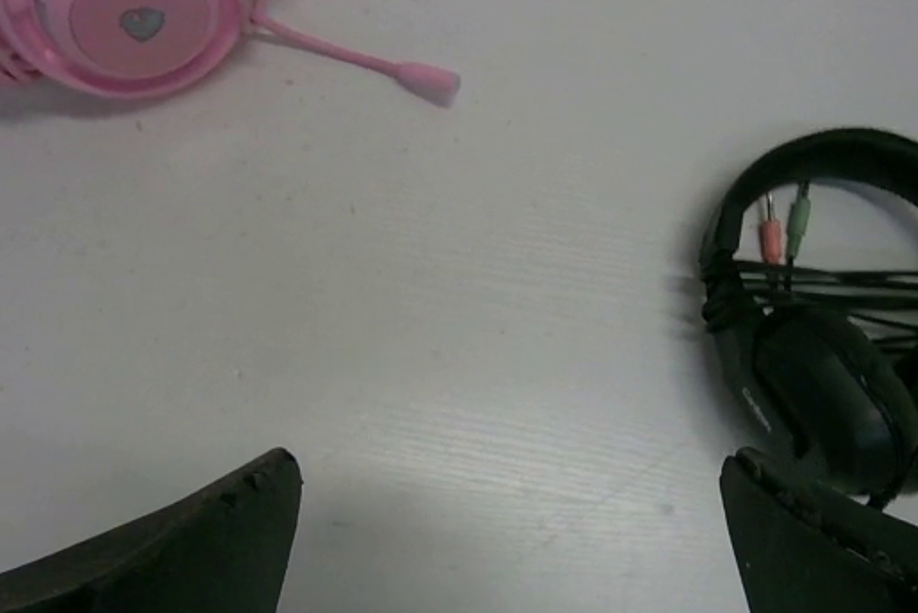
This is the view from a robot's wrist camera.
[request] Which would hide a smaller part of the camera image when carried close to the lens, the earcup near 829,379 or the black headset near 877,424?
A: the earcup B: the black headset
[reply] A
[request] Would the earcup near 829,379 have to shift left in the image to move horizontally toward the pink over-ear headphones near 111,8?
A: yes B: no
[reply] A
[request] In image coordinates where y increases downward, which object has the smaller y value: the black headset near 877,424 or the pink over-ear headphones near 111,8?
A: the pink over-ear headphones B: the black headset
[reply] A
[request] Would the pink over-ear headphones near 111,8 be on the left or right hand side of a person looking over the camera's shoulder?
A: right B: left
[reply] B
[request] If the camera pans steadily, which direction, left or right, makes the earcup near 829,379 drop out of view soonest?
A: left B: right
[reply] A
